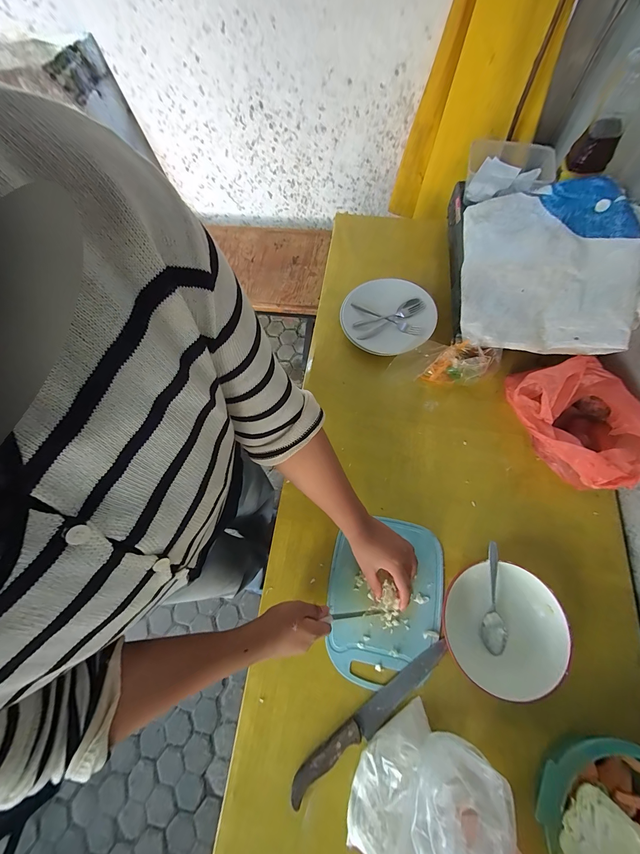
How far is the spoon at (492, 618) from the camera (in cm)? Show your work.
Edge pixels: (494, 542), (493, 655)
True size parallel to the image plane ≈ 17.4 cm
Size in pixels = √((494 - 493)² + (655 - 542)²) = 113 px
Focal length ≈ 300 px
Distance = focal length × true size / size in pixels = 300 × 17.4 / 113 = 46.2 cm
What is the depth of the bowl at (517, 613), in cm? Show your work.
Edge pixels: (508, 562), (509, 702)
True size parallel to the image plane ≈ 21.1 cm
Size in pixels = √((509 - 508)² + (702 - 562)²) = 140 px
Distance = focal length × true size / size in pixels = 300 × 21.1 / 140 = 45.2 cm
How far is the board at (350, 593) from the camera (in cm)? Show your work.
Edge pixels: (376, 518), (376, 690)
True size parallel to the image plane ≈ 28.3 cm
Size in pixels = 690 - 518 = 172 px
Distance = focal length × true size / size in pixels = 300 × 28.3 / 172 = 49.4 cm
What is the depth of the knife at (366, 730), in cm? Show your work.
Edge pixels: (290, 795), (445, 642)
True size parallel to the image plane ≈ 31.5 cm
Size in pixels = √((445 - 290)² + (795 - 642)²) = 218 px
Distance = focal length × true size / size in pixels = 300 × 31.5 / 218 = 43.3 cm
